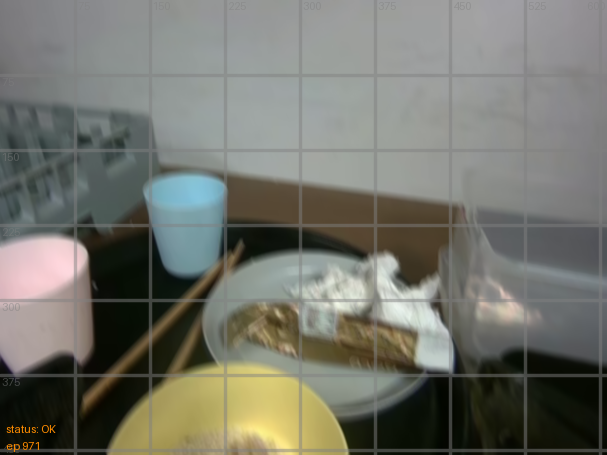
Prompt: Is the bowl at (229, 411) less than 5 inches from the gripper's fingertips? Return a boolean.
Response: false

